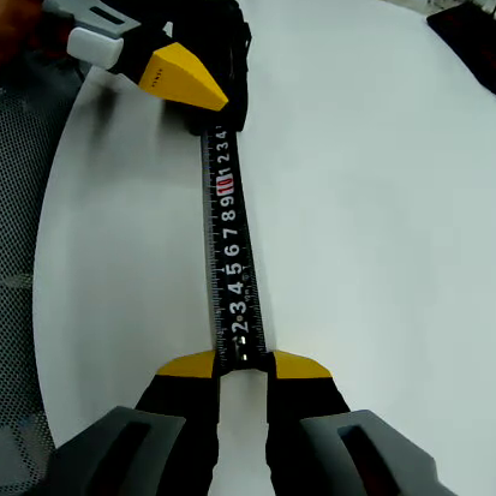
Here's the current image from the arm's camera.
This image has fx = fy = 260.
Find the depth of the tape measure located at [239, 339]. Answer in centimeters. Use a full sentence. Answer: Looking through the camera, the tape measure located at [239, 339] is about 10.9 centimeters away.
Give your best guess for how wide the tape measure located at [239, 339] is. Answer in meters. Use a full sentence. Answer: To grasp the tape measure located at [239, 339], the gripper must open about 0.023 meters.
